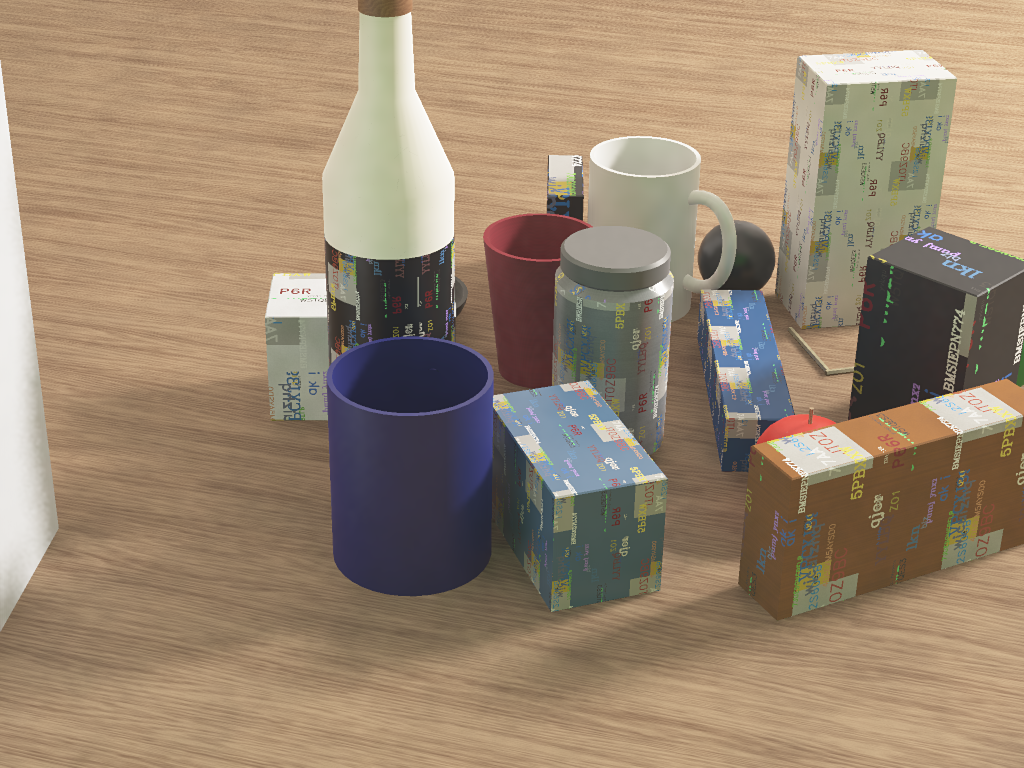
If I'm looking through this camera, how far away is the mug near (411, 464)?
956 millimeters
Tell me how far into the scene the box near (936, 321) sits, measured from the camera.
1092 millimeters
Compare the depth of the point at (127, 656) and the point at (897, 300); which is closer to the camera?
the point at (127, 656)
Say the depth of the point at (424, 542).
981 millimeters
